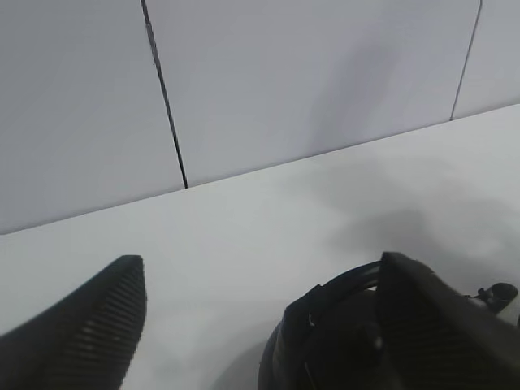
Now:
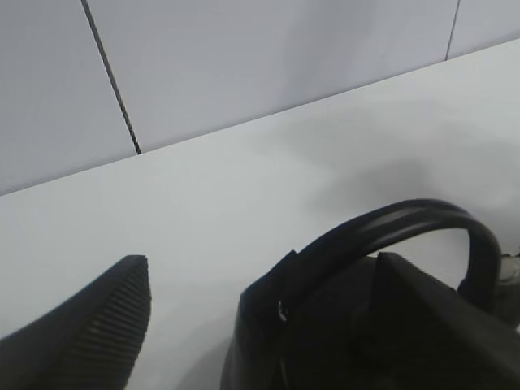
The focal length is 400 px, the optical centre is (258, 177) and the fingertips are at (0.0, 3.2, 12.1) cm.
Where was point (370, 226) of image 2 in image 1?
[368, 272]
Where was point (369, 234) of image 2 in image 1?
[368, 277]
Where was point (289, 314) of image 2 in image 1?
[316, 322]
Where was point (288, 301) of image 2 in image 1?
[316, 314]
